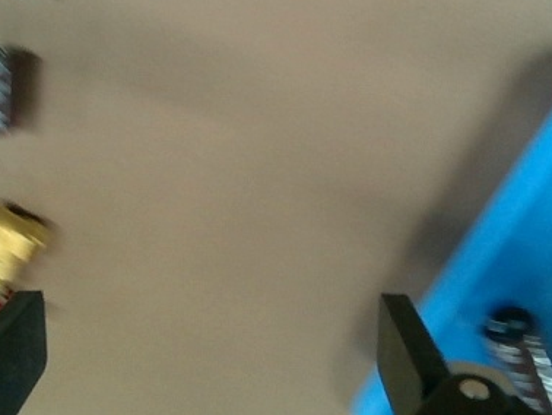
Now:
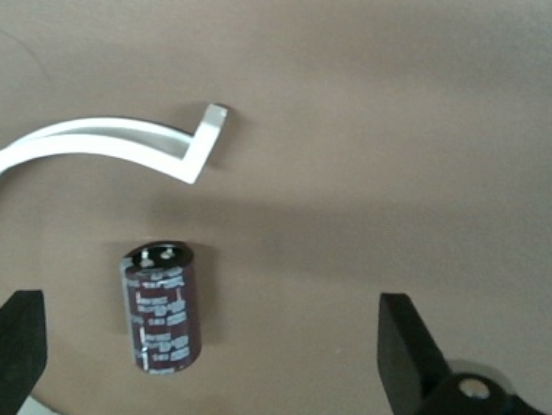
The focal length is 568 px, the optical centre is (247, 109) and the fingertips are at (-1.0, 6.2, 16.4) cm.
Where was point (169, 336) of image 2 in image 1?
out of view
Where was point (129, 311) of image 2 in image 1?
out of view
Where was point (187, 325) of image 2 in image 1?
[5, 104]
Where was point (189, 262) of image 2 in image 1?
[13, 58]
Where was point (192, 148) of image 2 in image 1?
out of view
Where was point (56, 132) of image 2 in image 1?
out of view
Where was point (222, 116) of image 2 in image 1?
out of view
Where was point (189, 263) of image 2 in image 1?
[13, 59]
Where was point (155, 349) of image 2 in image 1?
out of view
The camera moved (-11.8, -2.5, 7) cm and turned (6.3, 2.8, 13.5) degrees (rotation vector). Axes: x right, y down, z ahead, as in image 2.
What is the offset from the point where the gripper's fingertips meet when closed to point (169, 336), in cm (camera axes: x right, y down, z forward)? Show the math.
Match in image 1: out of view, so can't triangulate
Depth ≈ 22.7 cm
Right of the camera = (x − centre x) × depth ÷ focal length = (169 − 247) × 22.7 ÷ 568 = -3.1 cm
Down from the camera = (y − centre y) × depth ÷ focal length = (336 − 109) × 22.7 ÷ 568 = 9.1 cm
Offset = (right, down, depth) − fingertips = (-3.1, 9.1, 22.7) − (-1.0, 6.2, 16.4) = (-2.1, 2.9, 6.3) cm
Between the fingers? no
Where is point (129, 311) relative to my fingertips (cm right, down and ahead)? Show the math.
Match in image 1: out of view, so can't triangulate
Depth ≈ 22.9 cm
Right of the camera = (x − centre x) × depth ÷ focal length = (129 − 247) × 22.9 ÷ 568 = -4.8 cm
Down from the camera = (y − centre y) × depth ÷ focal length = (311 − 109) × 22.9 ÷ 568 = 8.1 cm
Offset = (right, down, depth) − fingertips = (-4.8, 8.1, 22.9) − (-1.0, 6.2, 16.4) = (-3.8, 1.9, 6.5) cm
Between the fingers? no
